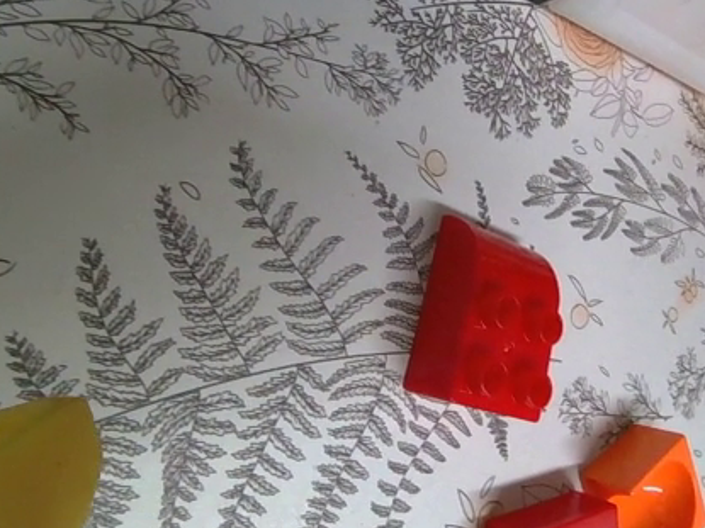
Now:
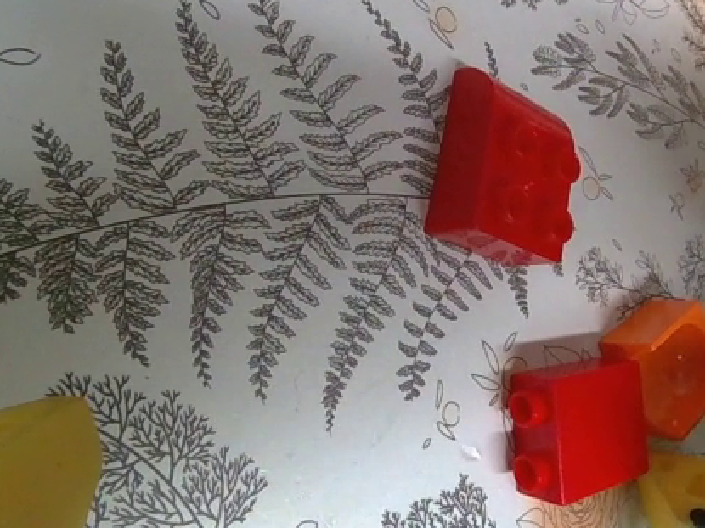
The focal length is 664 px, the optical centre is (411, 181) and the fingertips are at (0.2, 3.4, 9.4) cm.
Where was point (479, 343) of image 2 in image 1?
[455, 493]
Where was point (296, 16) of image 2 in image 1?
[279, 183]
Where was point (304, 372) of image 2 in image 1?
out of view
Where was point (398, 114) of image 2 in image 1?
[381, 270]
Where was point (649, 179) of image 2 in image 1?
[642, 297]
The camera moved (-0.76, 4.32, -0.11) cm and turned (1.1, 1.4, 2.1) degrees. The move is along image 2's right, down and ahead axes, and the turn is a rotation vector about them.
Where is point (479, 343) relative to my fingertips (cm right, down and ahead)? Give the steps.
In image 1: (455, 493)
Lens distortion: small
With the camera's turn undone = (455, 493) rotated by (-1.1, -1.4, -2.1) degrees = (451, 507)
Parallax in y = 507 - 343 = 164 px
Pixels from centre = 507 - 181 = 326 px
Depth = (focal length * move down - pixels from centre * move ahead) / parallax = (664 * 4.32 - 326 * (-0.11)) / 164 = (2868.48 - (-35.86)) / 164 = 2904.34 / 164 = 17.7 cm
Right of the camera = (x - centre x) * depth / focal length = (479 - 411) * 17.7 / 664 = 1.8 cm
Down from the camera = (y - centre y) * depth / focal length = (343 - 181) * 17.7 / 664 = 4.3 cm
From the fingertips = (right, down, depth) - fingertips = (1.8, 4.3, 17.7) - (0.2, 3.4, 9.4) = (1.6, 0.9, 8.3) cm
If I closed now, would that point be between the fingertips? no
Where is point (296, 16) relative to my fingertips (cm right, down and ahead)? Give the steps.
In image 1: (279, 183)
Lens distortion: small
With the camera's turn undone = (279, 183) rotated by (-1.1, -1.4, -2.1) degrees = (262, 201)
Parallax in y = 201 - 16 = 185 px
Pixels from centre = 201 - 181 = 20 px
Depth = (focal length * move down - pixels from centre * move ahead) / parallax = (664 * 4.32 - 20 * (-0.11)) / 185 = (2868.48 - (-2.2)) / 185 = 2870.68 / 185 = 15.5 cm
Right of the camera = (x - centre x) * depth / focal length = (296 - 411) * 15.5 / 664 = -2.7 cm
Down from the camera = (y - centre y) * depth / focal length = (16 - 181) * 15.5 / 664 = -3.9 cm
From the fingertips = (right, down, depth) - fingertips = (-2.7, -3.9, 15.5) - (0.2, 3.4, 9.4) = (-2.9, -7.3, 6.1) cm
If I closed now, would that point be between the fingertips? no
